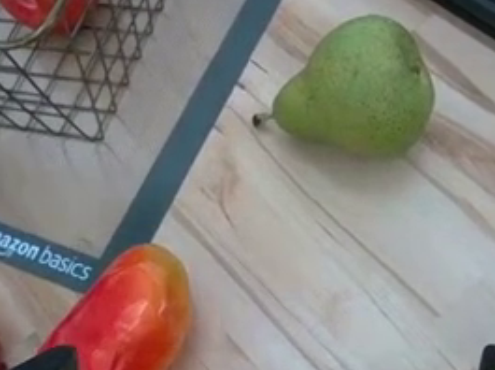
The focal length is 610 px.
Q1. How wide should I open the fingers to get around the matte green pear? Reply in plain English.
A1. For the matte green pear, the width is 76 mm.

